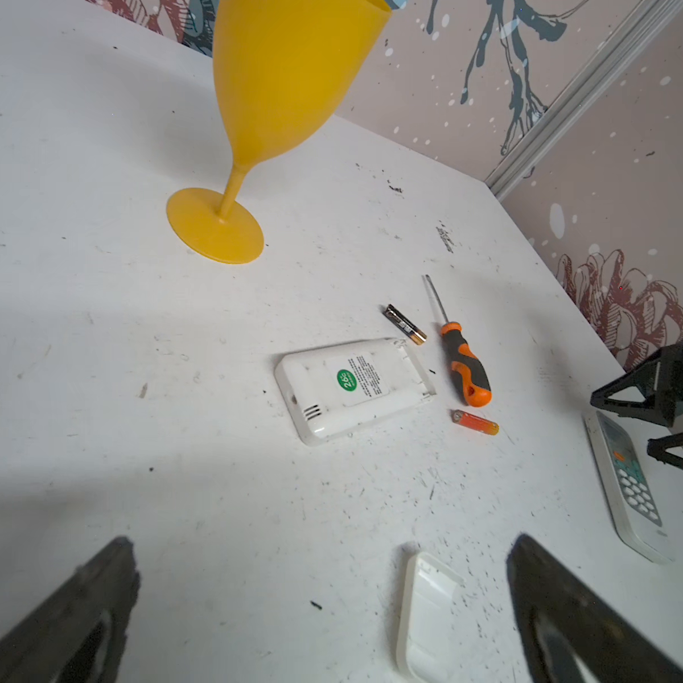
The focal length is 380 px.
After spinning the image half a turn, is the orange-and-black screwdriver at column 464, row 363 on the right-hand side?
No.
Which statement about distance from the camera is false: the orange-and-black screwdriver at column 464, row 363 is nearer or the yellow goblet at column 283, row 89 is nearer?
The orange-and-black screwdriver is nearer.
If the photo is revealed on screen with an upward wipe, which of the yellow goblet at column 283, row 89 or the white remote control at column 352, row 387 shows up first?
The white remote control.
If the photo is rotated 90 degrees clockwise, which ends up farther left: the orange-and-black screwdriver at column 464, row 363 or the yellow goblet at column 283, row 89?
The orange-and-black screwdriver.
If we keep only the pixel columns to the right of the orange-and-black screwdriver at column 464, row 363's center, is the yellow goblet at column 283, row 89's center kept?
No.
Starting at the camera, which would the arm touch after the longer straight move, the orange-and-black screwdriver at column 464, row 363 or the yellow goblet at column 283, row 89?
The orange-and-black screwdriver.
